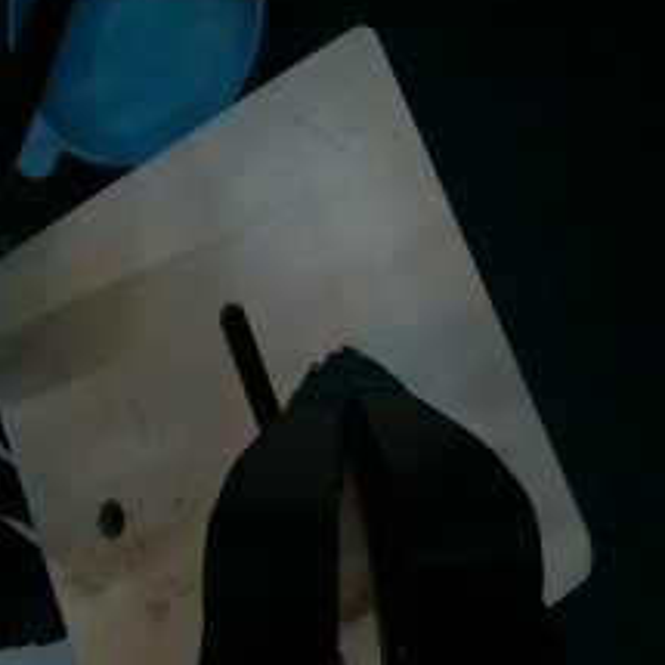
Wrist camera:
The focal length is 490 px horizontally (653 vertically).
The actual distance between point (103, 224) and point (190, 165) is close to 3.2 cm.
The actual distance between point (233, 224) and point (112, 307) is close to 4.4 cm.
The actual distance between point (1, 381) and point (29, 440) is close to 1.7 cm.
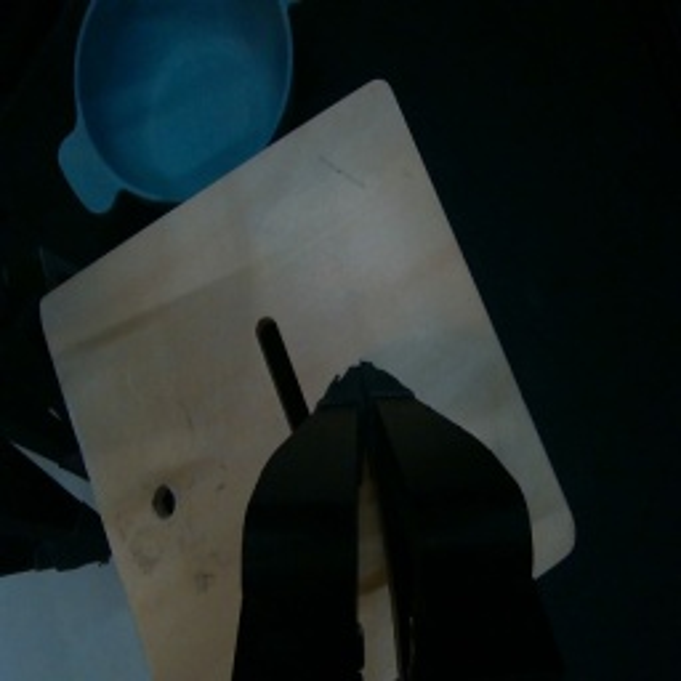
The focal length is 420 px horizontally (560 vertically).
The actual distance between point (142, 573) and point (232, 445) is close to 4.3 cm.
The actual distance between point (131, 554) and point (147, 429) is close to 3.1 cm.
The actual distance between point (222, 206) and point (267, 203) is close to 1.6 cm.
